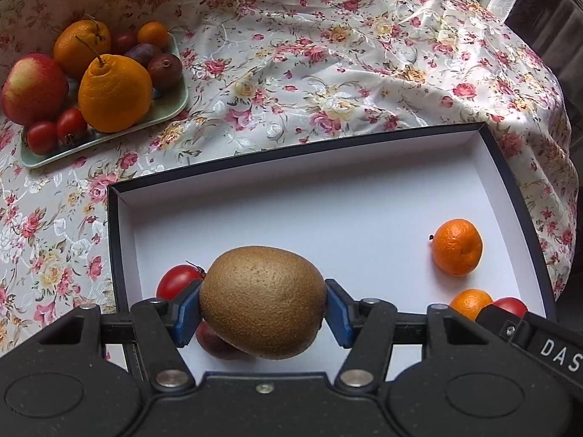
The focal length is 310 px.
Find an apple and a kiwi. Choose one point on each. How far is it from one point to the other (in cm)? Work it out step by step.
Apple: pixel (35, 89), depth ≈ 21.1 cm
Kiwi: pixel (261, 296), depth ≈ 11.6 cm
Difference in the image plane ≈ 25.1 cm
Depth difference = 21.1 - 11.6 = 9.5 cm
Straight-line distance = √(difference in the image plane² + depth difference²) = √(25.1² + 9.5²) = 26.8 cm
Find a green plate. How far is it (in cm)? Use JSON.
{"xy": [173, 100], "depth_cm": 27.0}
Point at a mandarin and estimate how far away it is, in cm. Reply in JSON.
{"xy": [457, 243], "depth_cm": 19.5}
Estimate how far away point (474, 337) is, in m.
0.072
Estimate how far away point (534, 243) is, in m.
0.194
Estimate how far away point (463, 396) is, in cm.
4.7
